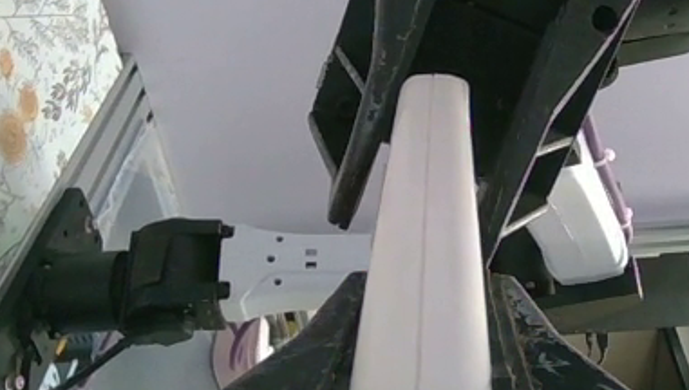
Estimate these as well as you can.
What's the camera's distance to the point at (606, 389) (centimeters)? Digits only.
8.9
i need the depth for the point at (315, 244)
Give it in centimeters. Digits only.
59.6
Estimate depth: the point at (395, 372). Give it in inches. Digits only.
3.4
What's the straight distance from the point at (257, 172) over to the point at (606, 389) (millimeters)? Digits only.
875
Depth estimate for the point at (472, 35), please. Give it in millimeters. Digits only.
225
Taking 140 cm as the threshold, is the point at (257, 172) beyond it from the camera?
No.
